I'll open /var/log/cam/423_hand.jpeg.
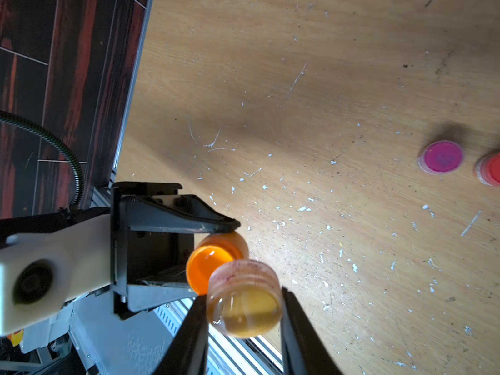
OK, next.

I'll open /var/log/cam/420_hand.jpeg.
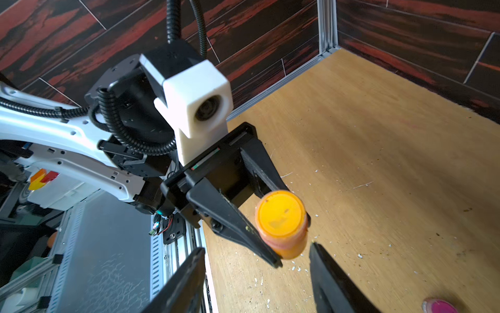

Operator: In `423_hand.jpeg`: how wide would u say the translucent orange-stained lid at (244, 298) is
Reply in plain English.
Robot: The span of the translucent orange-stained lid at (244, 298) from edge to edge is 3.0 centimetres.
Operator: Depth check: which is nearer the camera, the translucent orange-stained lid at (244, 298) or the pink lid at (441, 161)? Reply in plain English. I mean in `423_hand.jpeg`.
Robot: Of the pink lid at (441, 161) and the translucent orange-stained lid at (244, 298), the one nearer the lens is the translucent orange-stained lid.
